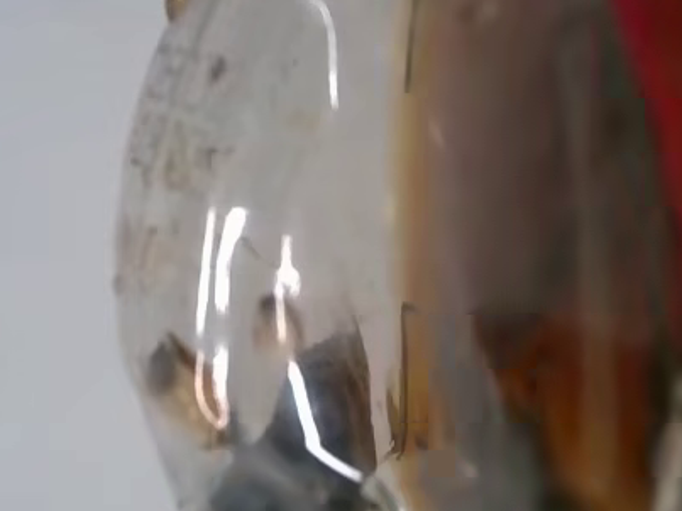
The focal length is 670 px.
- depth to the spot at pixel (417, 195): 7 in
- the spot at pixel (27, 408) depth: 14 in
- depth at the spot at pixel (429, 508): 2 in
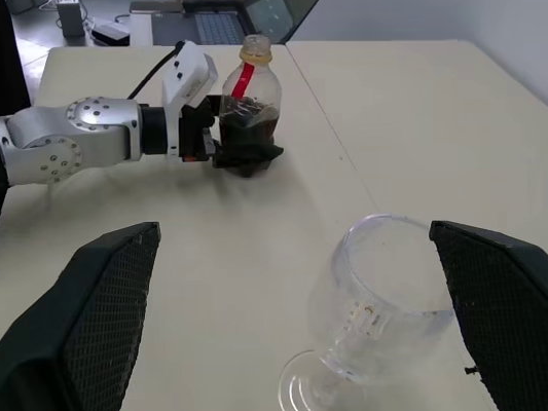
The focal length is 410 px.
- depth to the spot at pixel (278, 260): 16 in
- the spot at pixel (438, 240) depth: 4 in
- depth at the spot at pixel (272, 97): 16 in
